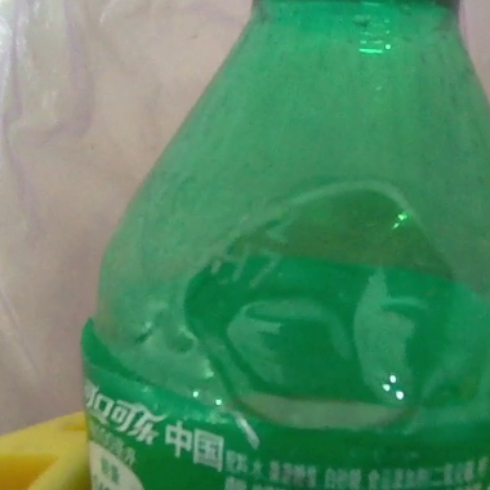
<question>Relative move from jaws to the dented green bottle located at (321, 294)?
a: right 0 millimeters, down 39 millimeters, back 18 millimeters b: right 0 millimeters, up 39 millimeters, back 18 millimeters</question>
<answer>b</answer>
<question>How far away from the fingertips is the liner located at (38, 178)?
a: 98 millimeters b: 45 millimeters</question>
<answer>a</answer>
